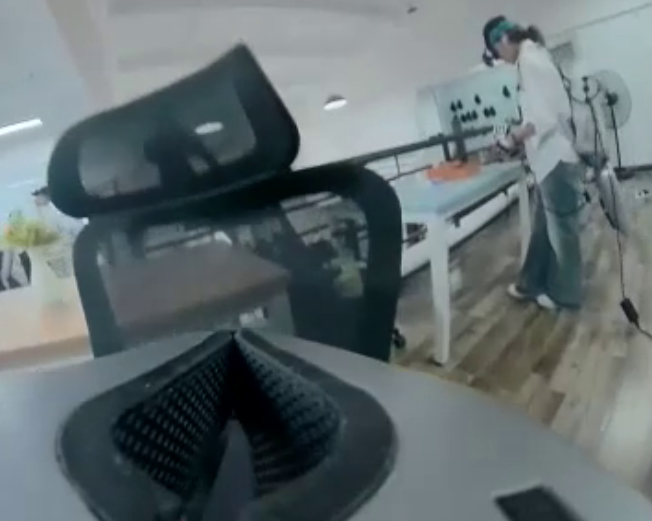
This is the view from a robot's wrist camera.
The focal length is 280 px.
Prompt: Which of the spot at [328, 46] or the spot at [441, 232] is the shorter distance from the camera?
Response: The spot at [441, 232] is the nearer one.

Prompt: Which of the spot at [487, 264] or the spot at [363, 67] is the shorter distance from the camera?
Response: The spot at [487, 264] is the nearer one.

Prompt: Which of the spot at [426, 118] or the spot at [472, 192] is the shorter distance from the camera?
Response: The spot at [472, 192] is the nearer one.

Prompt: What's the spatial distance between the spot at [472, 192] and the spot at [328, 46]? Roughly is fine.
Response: That's roughly 612cm.

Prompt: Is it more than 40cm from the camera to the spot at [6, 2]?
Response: yes

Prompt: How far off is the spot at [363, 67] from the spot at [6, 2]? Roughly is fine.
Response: I'd say 741cm.

